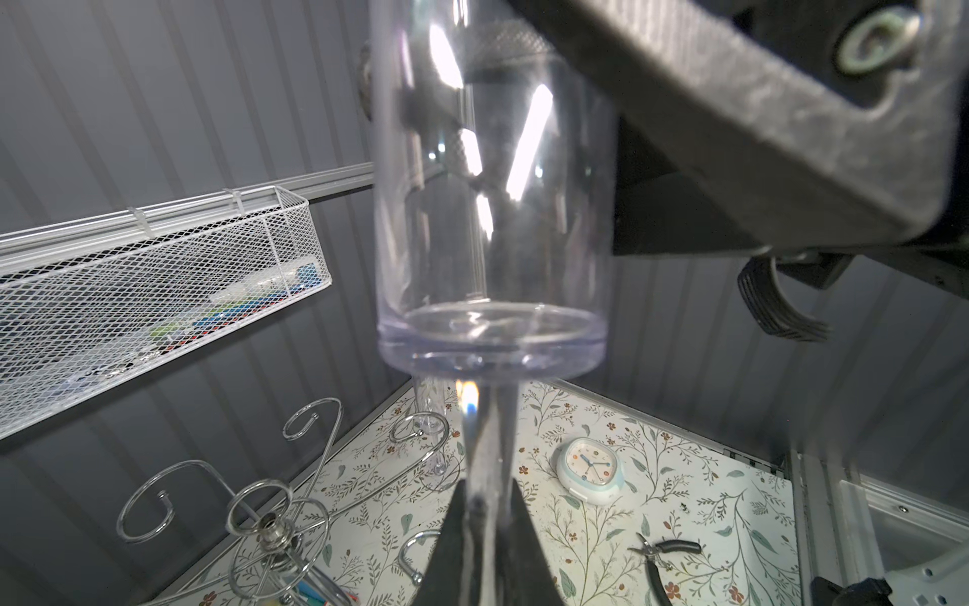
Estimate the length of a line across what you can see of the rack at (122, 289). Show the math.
Physical size: about 16.7 cm
Edge pixels: (105, 215), (171, 359)
Size in pixels = sqrt((171 - 105)^2 + (359 - 215)^2) = 158 px
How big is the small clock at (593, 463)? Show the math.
Physical size: about 9.8 cm
Edge pixels: (578, 497), (603, 444)
Size in pixels = sqrt((603 - 578)^2 + (497 - 444)^2) = 59 px
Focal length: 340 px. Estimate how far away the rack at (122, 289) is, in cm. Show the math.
Depth = focal length * physical size / size in pixels = 340 * 16.7 / 158 = 35.9 cm
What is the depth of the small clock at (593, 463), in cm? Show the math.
Depth = focal length * physical size / size in pixels = 340 * 9.8 / 59 = 56.5 cm
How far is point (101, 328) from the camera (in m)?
0.318
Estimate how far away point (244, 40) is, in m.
0.433
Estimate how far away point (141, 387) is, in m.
0.428
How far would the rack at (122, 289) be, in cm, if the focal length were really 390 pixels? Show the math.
Depth = focal length * physical size / size in pixels = 390 * 16.7 / 158 = 41.2 cm
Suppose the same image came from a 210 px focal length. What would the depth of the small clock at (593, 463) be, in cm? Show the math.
Depth = focal length * physical size / size in pixels = 210 * 9.8 / 59 = 34.9 cm
